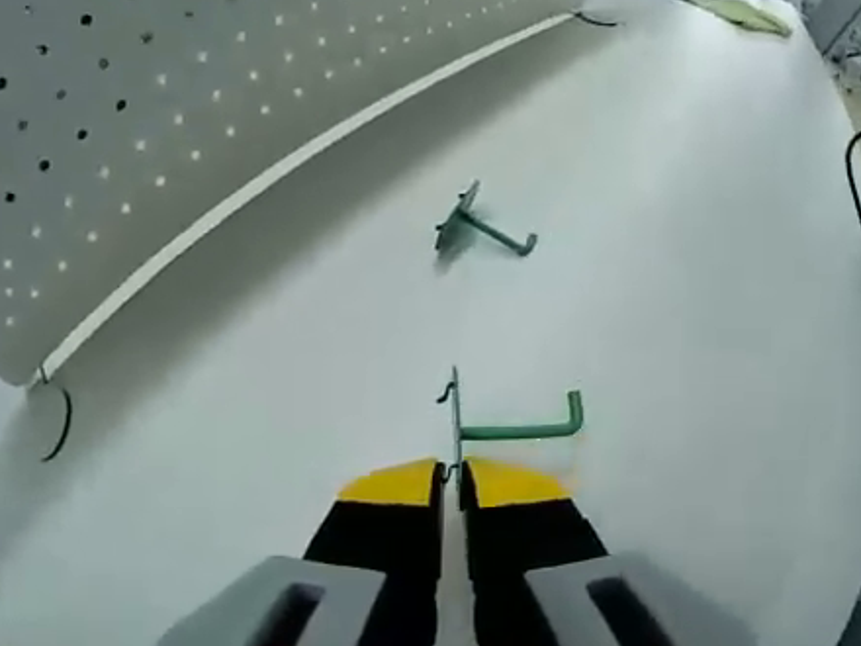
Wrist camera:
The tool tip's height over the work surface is 30 mm.
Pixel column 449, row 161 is 0 mm above the work surface.
